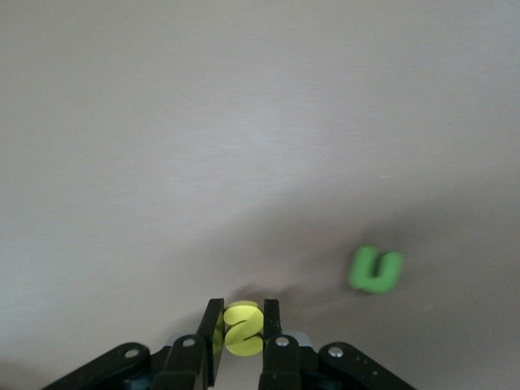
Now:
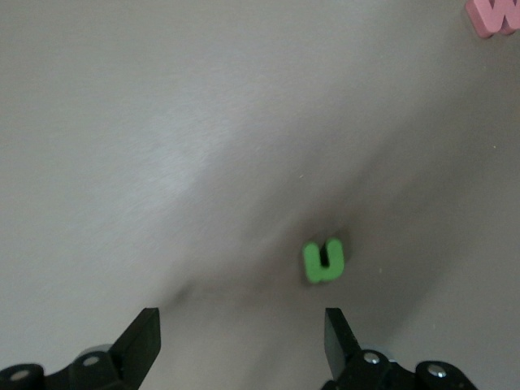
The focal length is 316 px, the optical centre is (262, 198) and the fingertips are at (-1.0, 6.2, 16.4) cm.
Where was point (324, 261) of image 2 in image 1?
[374, 271]
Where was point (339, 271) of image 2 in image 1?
[385, 287]
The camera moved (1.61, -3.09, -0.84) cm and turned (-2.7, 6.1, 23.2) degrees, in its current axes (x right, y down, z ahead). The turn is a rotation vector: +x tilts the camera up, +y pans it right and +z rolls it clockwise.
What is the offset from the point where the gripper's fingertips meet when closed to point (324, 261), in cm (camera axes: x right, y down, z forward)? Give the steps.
Match in image 1: (374, 271)
Lens distortion: small
Without the rotation = (374, 271) rotated by (2.7, -6.1, -23.2) degrees = (353, 212)
Shift in y = 212 − 261 = -49 px
Pixels from centre = 212 − 198 = 14 px
Depth = (focal length × move down − pixels from centre × move ahead) / shift = (316 × (-3.09) − 14 × (-0.84)) / (-49) = (-976.44 − (-11.76)) / (-49) = -964.68 / (-49) = 19.7 cm
Right of the camera = (x − centre x) × depth / focal length = (324 − 262) × 19.7 / 316 = 3.9 cm
Down from the camera = (y − centre y) × depth / focal length = (261 − 198) × 19.7 / 316 = 3.9 cm
Offset = (right, down, depth) − fingertips = (3.9, 3.9, 19.7) − (-1.0, 6.2, 16.4) = (4.9, -2.3, 3.3) cm
Between the fingers? no
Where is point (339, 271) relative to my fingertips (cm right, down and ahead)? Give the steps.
Match in image 1: (385, 287)
Lens distortion: small
Without the rotation = (385, 287) rotated by (2.7, -6.1, -23.2) degrees = (368, 222)
Shift in y = 222 − 271 = -49 px
Pixels from centre = 222 − 198 = 24 px
Depth = (focal length × move down − pixels from centre × move ahead) / shift = (316 × (-3.09) − 24 × (-0.84)) / (-49) = (-976.44 − (-20.16)) / (-49) = -956.28 / (-49) = 19.5 cm
Right of the camera = (x − centre x) × depth / focal length = (339 − 262) × 19.5 / 316 = 4.8 cm
Down from the camera = (y − centre y) × depth / focal length = (271 − 198) × 19.5 / 316 = 4.5 cm
Offset = (right, down, depth) − fingertips = (4.8, 4.5, 19.5) − (-1.0, 6.2, 16.4) = (5.8, -1.7, 3.1) cm
Between the fingers? no
